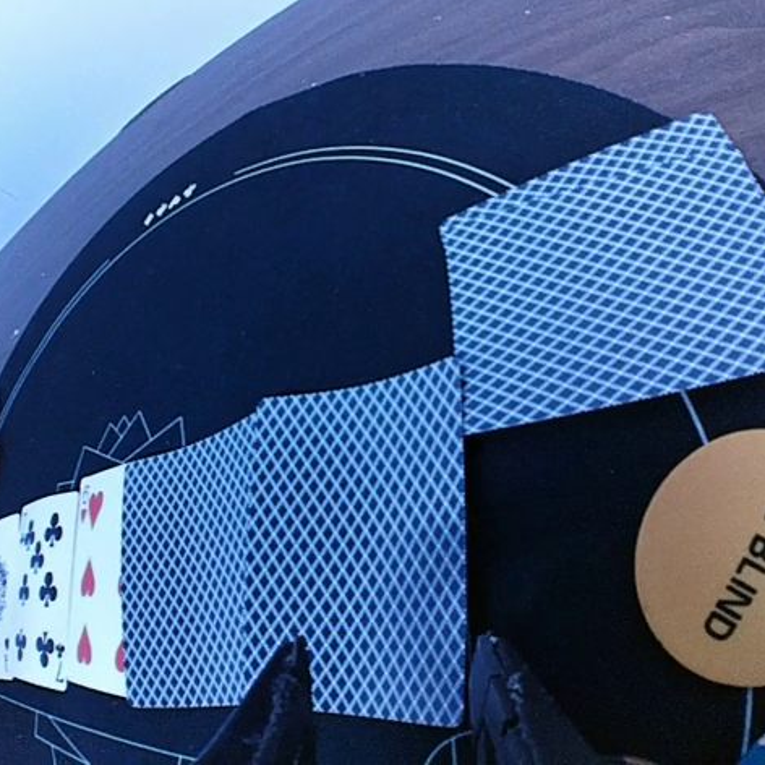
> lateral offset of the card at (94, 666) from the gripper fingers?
left 4.2 inches
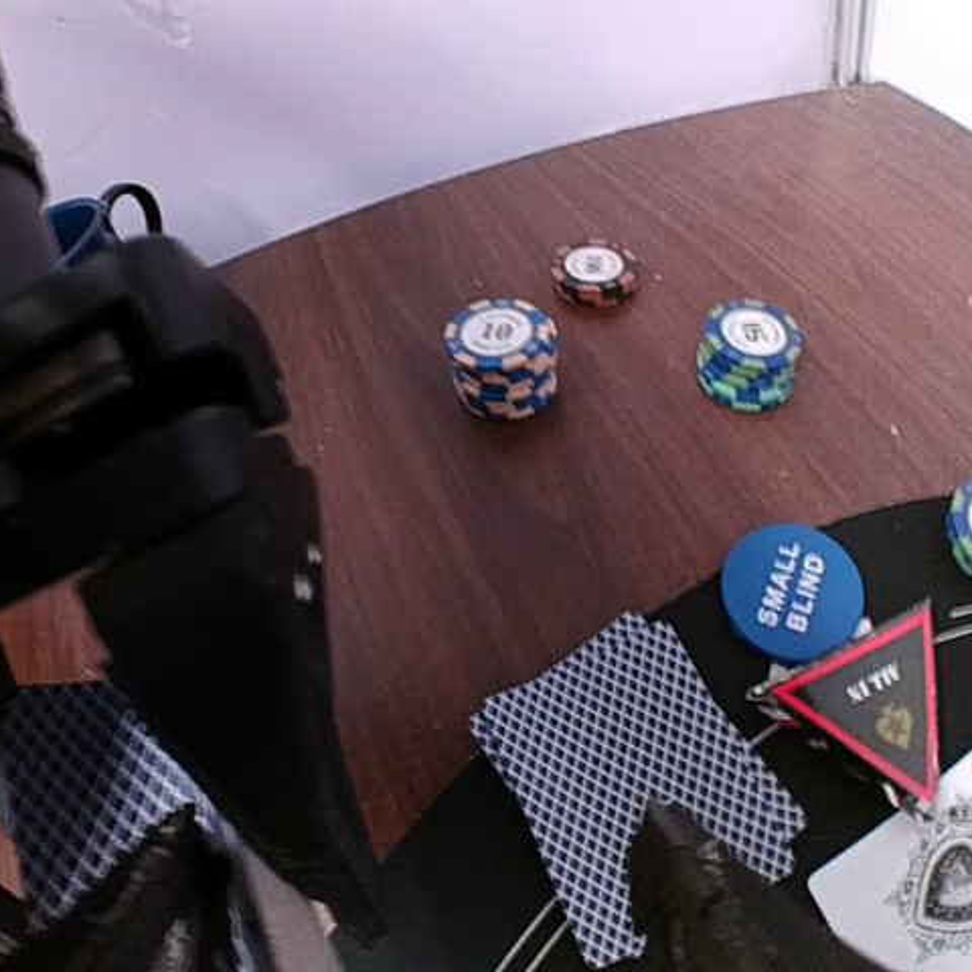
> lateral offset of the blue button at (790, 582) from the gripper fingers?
right 4.6 inches
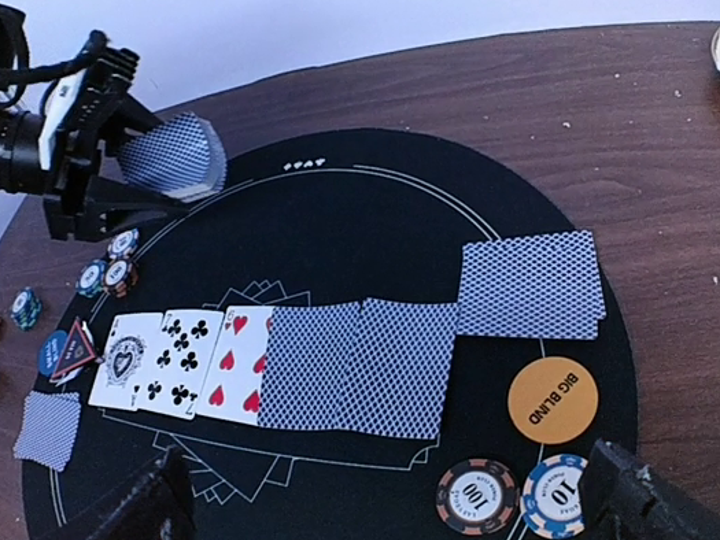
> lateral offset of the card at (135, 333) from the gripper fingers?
left 8.2 inches
